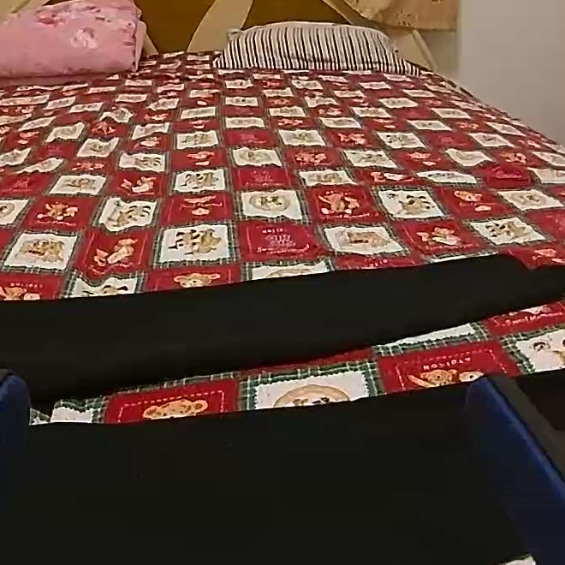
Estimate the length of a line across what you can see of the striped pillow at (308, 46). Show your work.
Real size ~ 53.0 cm
Endpoints: (226, 44), (395, 49)
Size in pixels = sqrt((395 - 226)**2 + (49 - 44)**2) = 169 px
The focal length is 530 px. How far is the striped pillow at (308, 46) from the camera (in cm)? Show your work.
Depth = focal length * real size / size in pixels = 530 * 53.0 / 169 = 166.2 cm
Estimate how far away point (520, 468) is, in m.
0.084
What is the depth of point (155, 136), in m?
0.961
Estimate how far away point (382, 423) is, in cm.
28.9
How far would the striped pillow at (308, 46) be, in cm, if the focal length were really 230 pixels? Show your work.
Depth = focal length * real size / size in pixels = 230 * 53.0 / 169 = 72.1 cm
